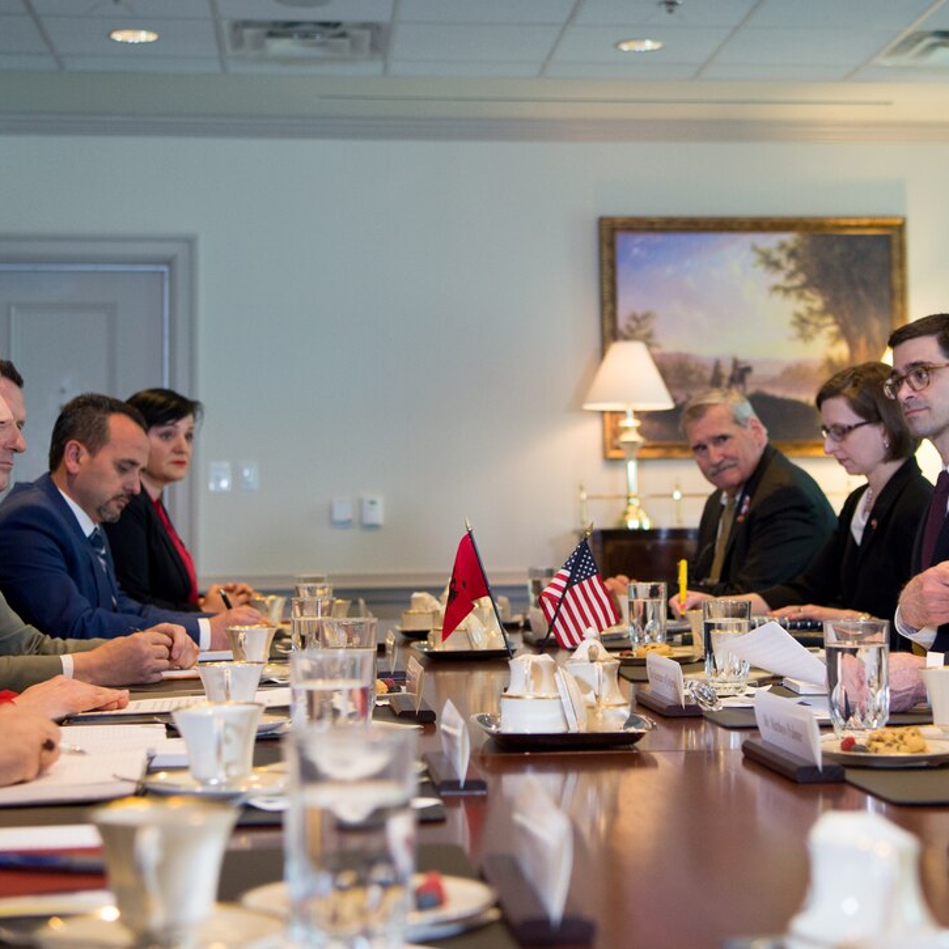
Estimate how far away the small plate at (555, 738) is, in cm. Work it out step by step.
Edge pixels: (480, 728), (651, 728)
Physical size ≈ 22.0 cm
Size in the image = 651 - 480 = 171 px
Focal length ≈ 1460 px
Distance from the camera = focal length × physical size / size in the image = 1460 × 22.0 / 171 = 187.8 cm
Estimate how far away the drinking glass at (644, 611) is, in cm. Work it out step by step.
Edge pixels: (640, 581), (643, 647)
Physical size ≈ 14.3 cm
Size in the image = √((643 - 640)² + (647 - 581)²) = 66 px
Distance from the camera = focal length × physical size / size in the image = 1460 × 14.3 / 66 = 316.3 cm
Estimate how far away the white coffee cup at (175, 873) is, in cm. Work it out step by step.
Edge pixels: (165, 798), (165, 948)
Physical size ≈ 9.2 cm
Size in the image = 948 - 798 = 150 px
Distance from the camera = focal length × physical size / size in the image = 1460 × 9.2 / 150 = 89.5 cm
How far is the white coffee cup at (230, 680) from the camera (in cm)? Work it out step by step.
Edge pixels: (197, 669), (262, 667)
Physical size ≈ 9.1 cm
Size in the image = √((262 - 197)² + (669 - 667)²) = 65 px
Distance from the camera = focal length × physical size / size in the image = 1460 × 9.1 / 65 = 204.4 cm
